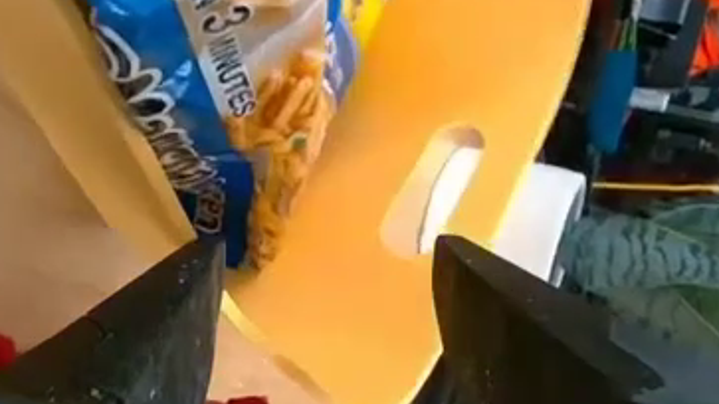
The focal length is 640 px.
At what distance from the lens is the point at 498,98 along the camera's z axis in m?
0.20

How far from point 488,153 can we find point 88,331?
147 millimetres

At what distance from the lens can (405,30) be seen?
21.0 centimetres

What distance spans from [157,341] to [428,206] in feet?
0.41

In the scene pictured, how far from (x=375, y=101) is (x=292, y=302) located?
0.264 feet

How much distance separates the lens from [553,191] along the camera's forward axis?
0.41 metres

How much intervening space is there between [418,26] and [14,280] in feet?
0.47

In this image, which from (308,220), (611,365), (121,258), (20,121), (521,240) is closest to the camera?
(611,365)

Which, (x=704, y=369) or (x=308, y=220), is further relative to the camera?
(x=308, y=220)

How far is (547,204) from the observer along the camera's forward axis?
402mm

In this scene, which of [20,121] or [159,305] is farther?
[20,121]

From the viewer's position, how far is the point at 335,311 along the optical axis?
0.517ft

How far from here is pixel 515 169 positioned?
192mm

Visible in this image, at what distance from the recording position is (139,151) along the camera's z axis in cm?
9.7

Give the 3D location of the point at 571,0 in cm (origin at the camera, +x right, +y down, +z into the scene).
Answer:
(6.1, -5.8, 19.2)

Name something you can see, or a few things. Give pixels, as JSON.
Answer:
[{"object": "blue packet", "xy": [240, 2]}]

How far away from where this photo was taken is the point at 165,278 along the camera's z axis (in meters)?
0.09

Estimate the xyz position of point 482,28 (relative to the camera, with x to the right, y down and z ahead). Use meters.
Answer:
(0.037, -0.054, 0.203)
